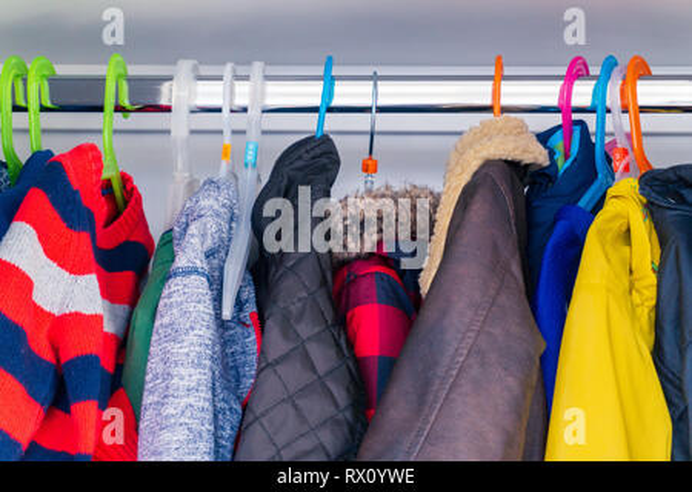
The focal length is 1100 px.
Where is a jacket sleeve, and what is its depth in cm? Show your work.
Location: (180, 374)
Edges: (173, 460), (188, 268)
Size in pixels = √((188 − 173)² + (460 − 268)²) = 193 px
Real size ≈ 13.2 cm
Depth = focal length × real size ÷ size in pixels = 1100 × 13.2 ÷ 193 = 75.2 cm
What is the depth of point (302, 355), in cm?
76.6
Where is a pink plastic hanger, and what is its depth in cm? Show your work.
Location: (566, 97)
Edges: (565, 159), (575, 57)
Size in pixels = √((575 − 565)² + (159 − 57)²) = 102 px
Real size ≈ 8.1 cm
Depth = focal length × real size ÷ size in pixels = 1100 × 8.1 ÷ 102 = 87.4 cm
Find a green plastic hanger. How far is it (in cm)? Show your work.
Location: (108, 114)
Edges: (116, 53), (119, 209)
Size in pixels = √((119 − 116)² + (209 − 53)²) = 156 px
Real size ≈ 12.5 cm
Depth = focal length × real size ÷ size in pixels = 1100 × 12.5 ÷ 156 = 88.1 cm
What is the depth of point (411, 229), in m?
0.872
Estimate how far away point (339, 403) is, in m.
0.756
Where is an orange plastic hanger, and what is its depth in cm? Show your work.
Location: (634, 108)
Edges: (632, 57), (640, 174)
Size in pixels = √((640 − 632)² + (174 − 57)²) = 117 px
Real size ≈ 9.1 cm
Depth = focal length × real size ÷ size in pixels = 1100 × 9.1 ÷ 117 = 85.6 cm
